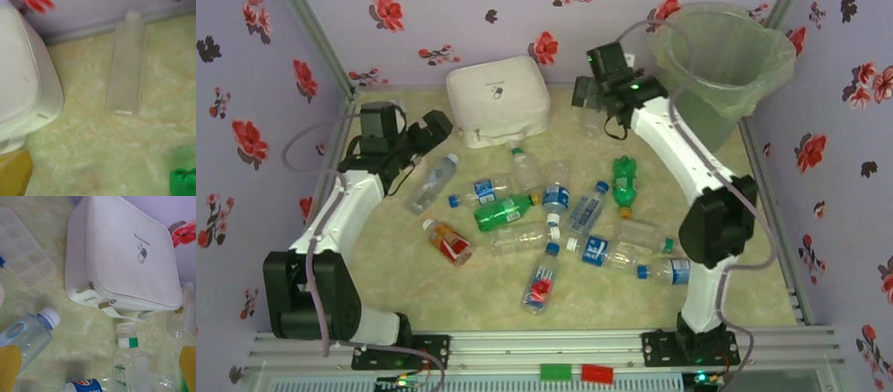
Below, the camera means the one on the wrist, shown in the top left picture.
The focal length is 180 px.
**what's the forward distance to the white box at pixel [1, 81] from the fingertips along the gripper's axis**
Roughly 188 millimetres

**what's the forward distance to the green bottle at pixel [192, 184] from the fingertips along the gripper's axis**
Roughly 92 millimetres

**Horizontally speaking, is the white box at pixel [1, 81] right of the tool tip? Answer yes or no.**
No

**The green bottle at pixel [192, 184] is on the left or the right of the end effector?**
Right

